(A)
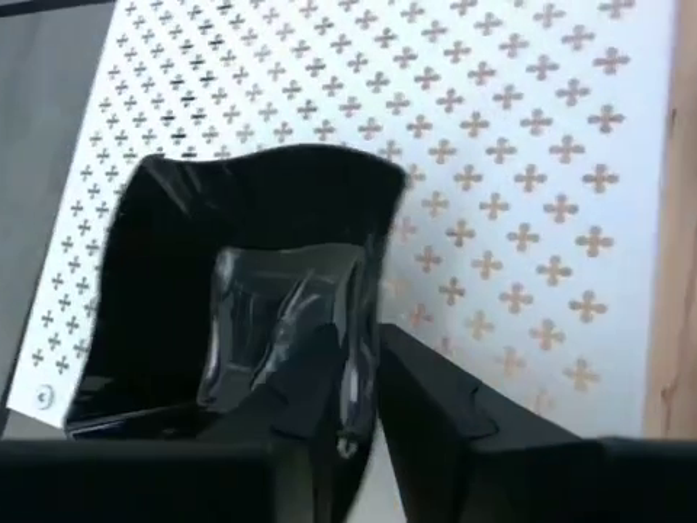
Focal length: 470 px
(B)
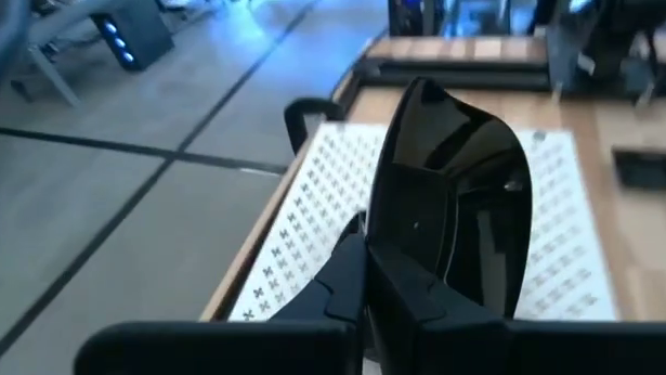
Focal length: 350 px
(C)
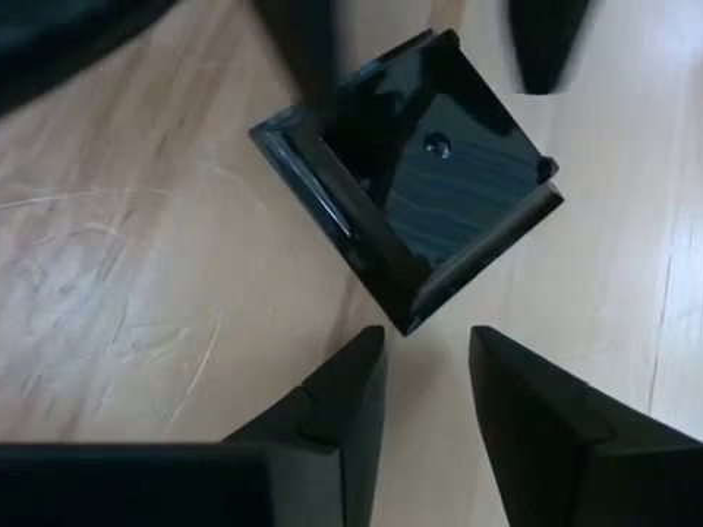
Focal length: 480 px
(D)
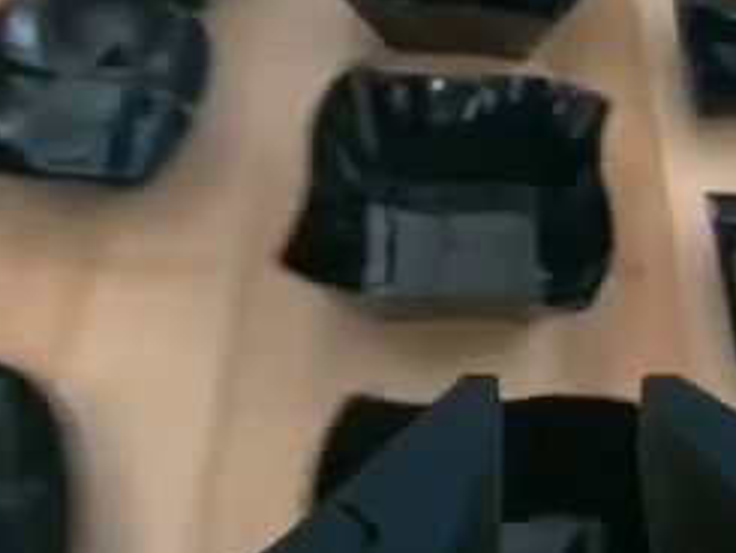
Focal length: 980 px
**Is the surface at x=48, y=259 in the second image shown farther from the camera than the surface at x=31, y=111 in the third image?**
yes

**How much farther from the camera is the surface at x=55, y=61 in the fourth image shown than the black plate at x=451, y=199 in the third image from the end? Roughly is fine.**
19 centimeters

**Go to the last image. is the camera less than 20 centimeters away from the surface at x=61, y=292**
no

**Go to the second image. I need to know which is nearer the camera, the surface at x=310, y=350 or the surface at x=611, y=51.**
the surface at x=310, y=350

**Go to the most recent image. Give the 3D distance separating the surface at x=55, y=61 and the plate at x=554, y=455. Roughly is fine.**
21 centimeters

